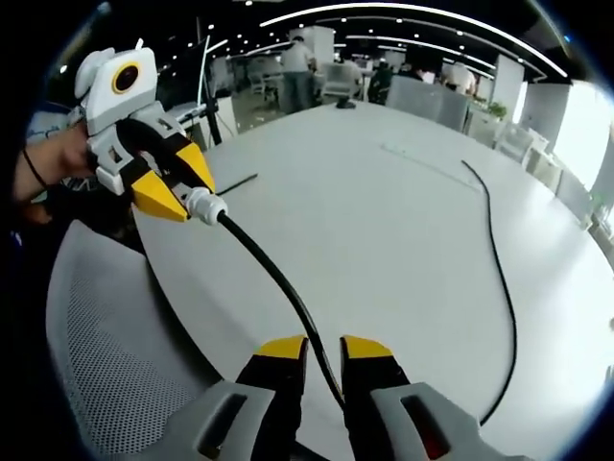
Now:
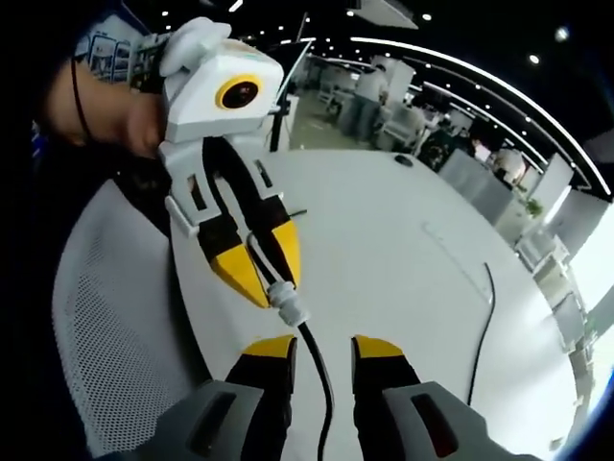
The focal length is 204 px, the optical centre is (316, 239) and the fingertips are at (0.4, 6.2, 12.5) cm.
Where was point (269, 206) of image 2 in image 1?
[171, 141]
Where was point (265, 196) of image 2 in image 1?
[167, 136]
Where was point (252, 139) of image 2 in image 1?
[153, 108]
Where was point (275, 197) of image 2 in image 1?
[176, 134]
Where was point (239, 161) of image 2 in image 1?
[143, 125]
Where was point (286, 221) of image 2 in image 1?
[188, 144]
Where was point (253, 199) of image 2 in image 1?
[159, 144]
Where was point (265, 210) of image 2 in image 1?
[167, 146]
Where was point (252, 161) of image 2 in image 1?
[155, 121]
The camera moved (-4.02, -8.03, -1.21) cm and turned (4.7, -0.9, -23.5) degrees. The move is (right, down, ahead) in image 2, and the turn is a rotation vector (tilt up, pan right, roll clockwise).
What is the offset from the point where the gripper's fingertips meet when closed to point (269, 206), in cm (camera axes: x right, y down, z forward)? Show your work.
Match in image 1: (171, 141)
Lens distortion: too large to triangulate
Estimated depth ≈ 13.6 cm
Right of the camera = (x - centre x) · depth / focal length = (269 - 316) · 13.6 / 204 = -3.1 cm
Down from the camera = (y - centre y) · depth / focal length = (206 - 239) · 13.6 / 204 = -2.2 cm
Offset = (right, down, depth) - fingertips = (-3.1, -2.2, 13.6) - (0.4, 6.2, 12.5) = (-3.5, -8.4, 1.1) cm
Would closing now pinch that exact spot? no
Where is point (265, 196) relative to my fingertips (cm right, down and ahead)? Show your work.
Match in image 1: (167, 136)
Lens distortion: too large to triangulate
Estimated depth ≈ 13.5 cm
Right of the camera = (x - centre x) · depth / focal length = (265 - 316) · 13.5 / 204 = -3.4 cm
Down from the camera = (y - centre y) · depth / focal length = (196 - 239) · 13.5 / 204 = -2.8 cm
Offset = (right, down, depth) - fingertips = (-3.4, -2.8, 13.5) - (0.4, 6.2, 12.5) = (-3.8, -9.0, 1.0) cm
Would closing now pinch that exact spot? no
